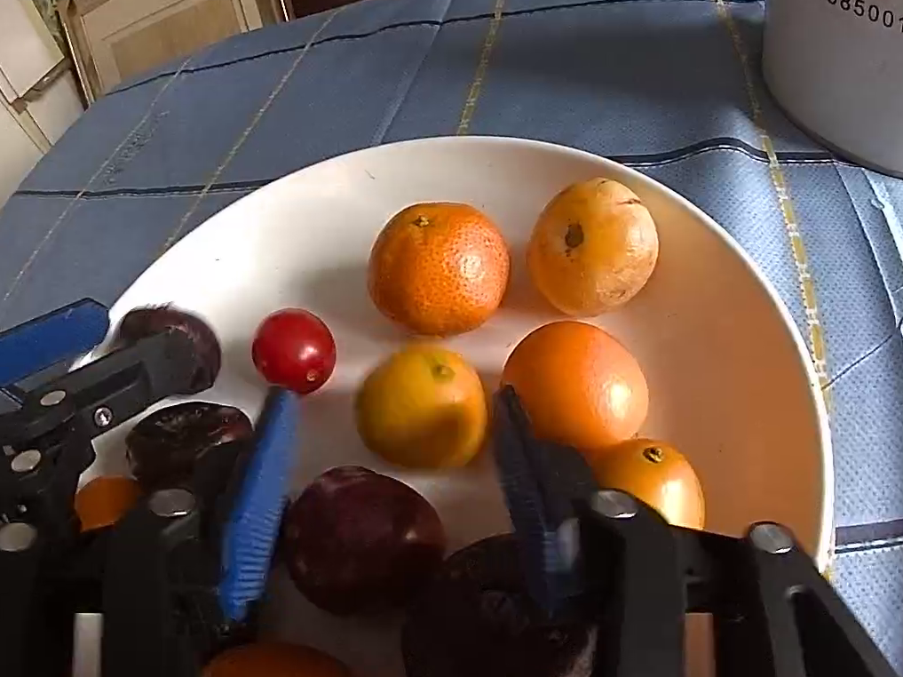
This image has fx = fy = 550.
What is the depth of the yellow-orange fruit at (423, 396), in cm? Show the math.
True size ~ 3.5 cm
Edges: (423, 341), (423, 471)
Apparent size = 471 - 341 = 130 px
Depth = focal length * true size / apparent size = 550 * 3.5 / 130 = 14.8 cm
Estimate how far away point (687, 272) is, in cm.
15.1
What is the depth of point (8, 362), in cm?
15.6
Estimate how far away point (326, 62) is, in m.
0.386
